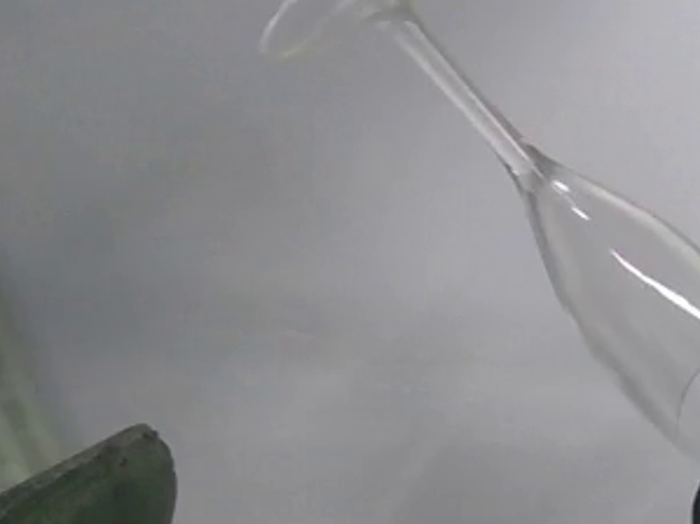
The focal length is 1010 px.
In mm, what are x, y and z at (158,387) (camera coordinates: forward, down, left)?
(783, 96, 142)

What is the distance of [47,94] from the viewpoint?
31.18 inches

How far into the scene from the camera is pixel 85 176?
0.79 metres

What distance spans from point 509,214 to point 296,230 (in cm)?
15.5

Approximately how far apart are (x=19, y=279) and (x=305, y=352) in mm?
230

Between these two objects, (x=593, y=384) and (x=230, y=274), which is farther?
(x=230, y=274)

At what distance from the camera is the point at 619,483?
0.69 meters

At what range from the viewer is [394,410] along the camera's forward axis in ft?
2.41

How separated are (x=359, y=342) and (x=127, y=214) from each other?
19.8 centimetres

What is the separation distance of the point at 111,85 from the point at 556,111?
326mm

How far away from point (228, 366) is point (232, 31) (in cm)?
24.2

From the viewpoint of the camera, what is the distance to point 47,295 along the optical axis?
801 mm

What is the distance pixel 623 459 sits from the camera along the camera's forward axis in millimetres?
692

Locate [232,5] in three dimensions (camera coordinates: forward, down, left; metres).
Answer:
(0.750, -0.181, 0.080)

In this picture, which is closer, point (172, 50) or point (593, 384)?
point (593, 384)

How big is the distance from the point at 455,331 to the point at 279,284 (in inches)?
5.27

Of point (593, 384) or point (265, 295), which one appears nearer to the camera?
point (593, 384)

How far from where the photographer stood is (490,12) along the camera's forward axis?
2.301 feet

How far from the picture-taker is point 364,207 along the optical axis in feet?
2.40

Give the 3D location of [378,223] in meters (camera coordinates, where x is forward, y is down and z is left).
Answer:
(0.730, -0.026, -0.022)

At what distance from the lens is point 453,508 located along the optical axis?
72.7cm
